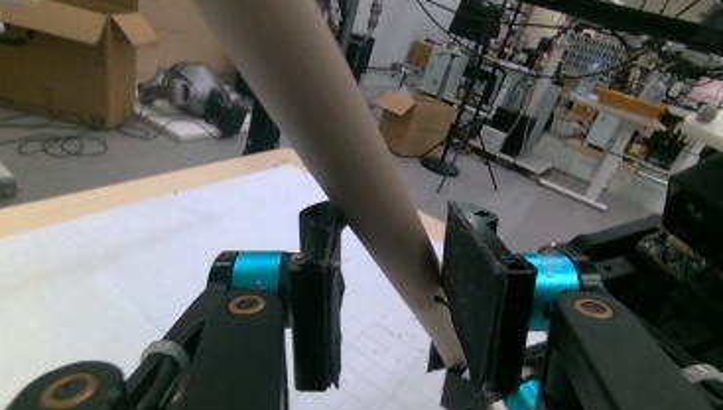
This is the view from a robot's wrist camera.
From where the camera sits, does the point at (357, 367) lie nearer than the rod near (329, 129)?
No.
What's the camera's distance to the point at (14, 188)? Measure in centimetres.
140.3
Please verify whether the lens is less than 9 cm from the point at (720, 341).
No.
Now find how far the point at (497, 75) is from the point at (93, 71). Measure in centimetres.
301.9
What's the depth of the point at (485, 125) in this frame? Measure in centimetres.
357.0
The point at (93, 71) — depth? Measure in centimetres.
191.4
